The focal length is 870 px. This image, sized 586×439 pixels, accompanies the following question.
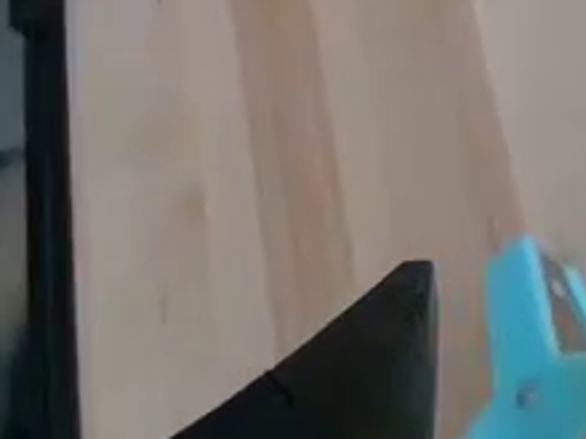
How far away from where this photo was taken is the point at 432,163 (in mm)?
191

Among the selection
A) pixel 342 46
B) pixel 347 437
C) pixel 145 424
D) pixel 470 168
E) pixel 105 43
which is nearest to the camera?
pixel 347 437

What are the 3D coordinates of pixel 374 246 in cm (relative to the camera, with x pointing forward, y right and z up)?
(19.8, 1.9, -0.6)

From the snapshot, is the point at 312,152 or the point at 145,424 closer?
the point at 312,152

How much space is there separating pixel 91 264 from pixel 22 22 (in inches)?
3.76

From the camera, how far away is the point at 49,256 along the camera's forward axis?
27.5 centimetres

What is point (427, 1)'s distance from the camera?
200 mm

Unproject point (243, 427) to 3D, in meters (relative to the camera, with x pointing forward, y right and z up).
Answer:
(0.070, -0.003, -0.016)

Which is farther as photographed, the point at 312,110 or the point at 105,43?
the point at 105,43

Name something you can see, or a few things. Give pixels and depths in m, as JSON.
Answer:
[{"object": "cyan staple remover", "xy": [558, 405], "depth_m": 0.115}]

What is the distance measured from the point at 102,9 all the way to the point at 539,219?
0.551 feet

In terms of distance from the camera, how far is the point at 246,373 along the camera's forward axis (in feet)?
0.714

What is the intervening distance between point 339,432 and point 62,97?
9.33 inches

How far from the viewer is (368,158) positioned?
20.4 cm

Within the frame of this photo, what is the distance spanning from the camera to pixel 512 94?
0.591ft

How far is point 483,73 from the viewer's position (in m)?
0.186

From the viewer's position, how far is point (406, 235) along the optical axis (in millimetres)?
193

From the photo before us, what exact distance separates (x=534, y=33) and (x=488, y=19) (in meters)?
0.012
